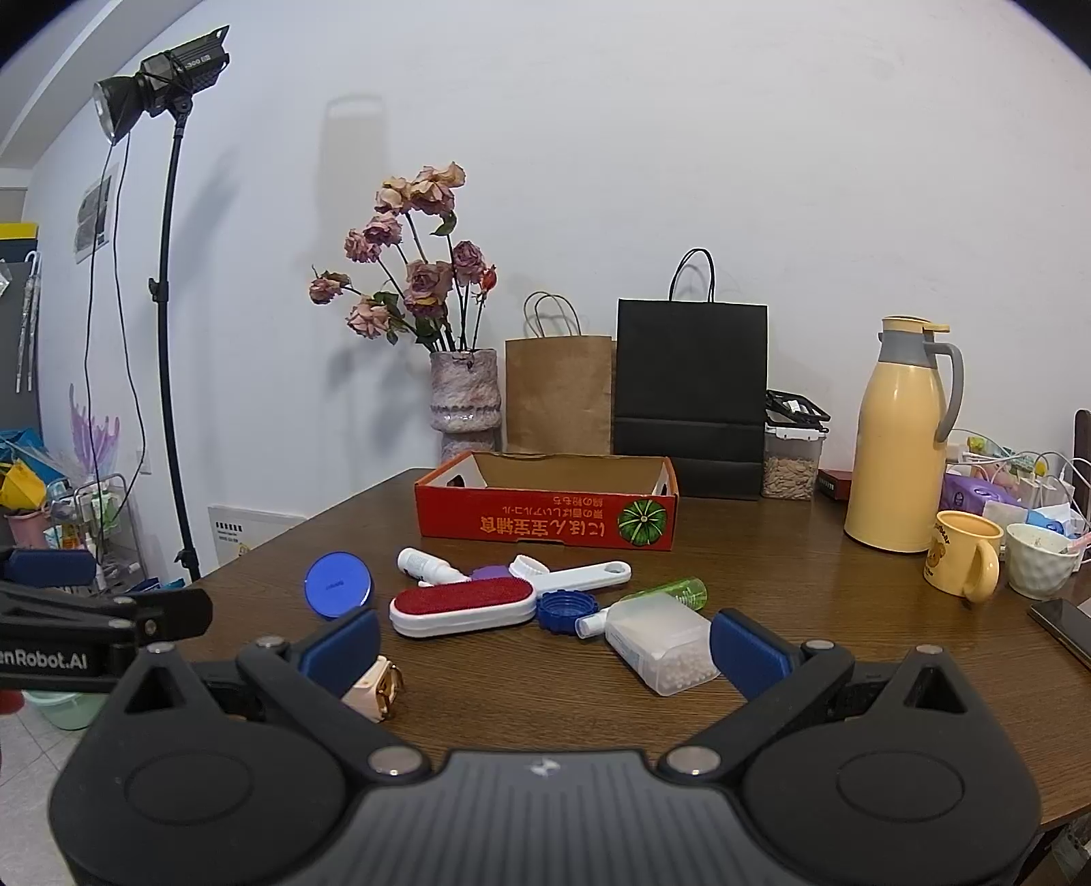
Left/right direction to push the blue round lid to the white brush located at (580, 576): right.
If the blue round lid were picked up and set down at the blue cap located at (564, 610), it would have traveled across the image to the right.
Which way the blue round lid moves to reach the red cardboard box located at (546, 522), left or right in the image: right.
